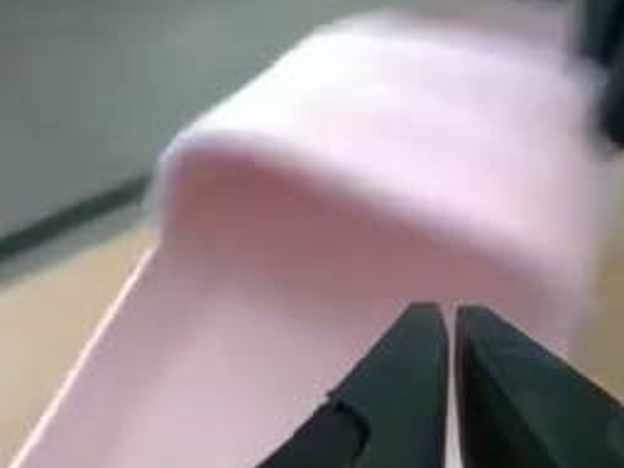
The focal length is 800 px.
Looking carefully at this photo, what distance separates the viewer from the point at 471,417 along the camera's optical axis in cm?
8.9

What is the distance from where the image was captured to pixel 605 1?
7.55 inches

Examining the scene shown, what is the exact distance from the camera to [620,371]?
40.2cm

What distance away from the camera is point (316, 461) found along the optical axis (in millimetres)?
65

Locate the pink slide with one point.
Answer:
(321,216)

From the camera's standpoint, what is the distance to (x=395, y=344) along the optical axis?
0.299ft

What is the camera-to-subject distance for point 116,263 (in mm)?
438

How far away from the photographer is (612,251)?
47.5cm

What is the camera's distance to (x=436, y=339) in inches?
3.65

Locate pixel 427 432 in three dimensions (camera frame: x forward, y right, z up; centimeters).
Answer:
(6.9, 1.0, -1.7)
